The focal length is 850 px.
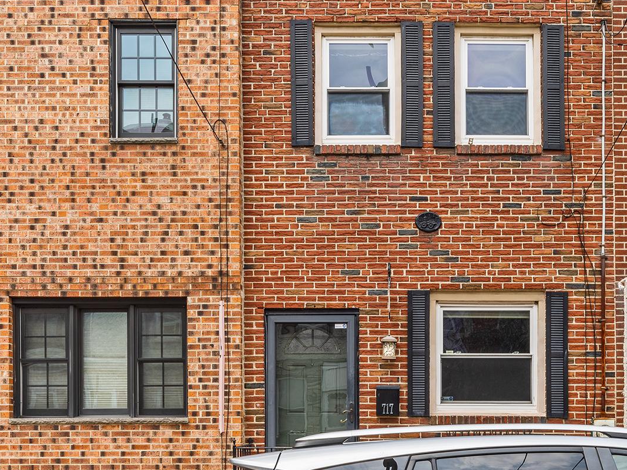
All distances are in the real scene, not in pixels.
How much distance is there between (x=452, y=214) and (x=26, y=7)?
4977mm

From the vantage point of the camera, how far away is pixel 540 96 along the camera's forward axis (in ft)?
29.8

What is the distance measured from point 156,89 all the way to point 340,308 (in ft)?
10.0

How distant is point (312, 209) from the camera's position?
917 cm

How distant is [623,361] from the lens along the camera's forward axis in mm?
8675

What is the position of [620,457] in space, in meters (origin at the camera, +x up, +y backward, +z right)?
(-1.13, -4.18, 1.56)

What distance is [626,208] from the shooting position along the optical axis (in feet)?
29.0

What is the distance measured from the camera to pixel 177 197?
30.0 ft

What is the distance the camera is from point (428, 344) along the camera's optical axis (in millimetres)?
8922

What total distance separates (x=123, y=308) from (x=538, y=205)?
4.55 metres

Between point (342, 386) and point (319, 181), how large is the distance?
220cm

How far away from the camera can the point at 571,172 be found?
8955 mm

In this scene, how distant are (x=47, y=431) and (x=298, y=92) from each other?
4.39m

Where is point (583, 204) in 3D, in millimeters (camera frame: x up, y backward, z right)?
(332, -8899, 2880)

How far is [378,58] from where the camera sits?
9387 mm

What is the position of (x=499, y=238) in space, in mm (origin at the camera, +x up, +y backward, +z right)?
(-36, -8952, 1988)

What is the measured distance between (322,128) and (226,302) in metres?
2.13

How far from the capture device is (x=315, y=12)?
368 inches
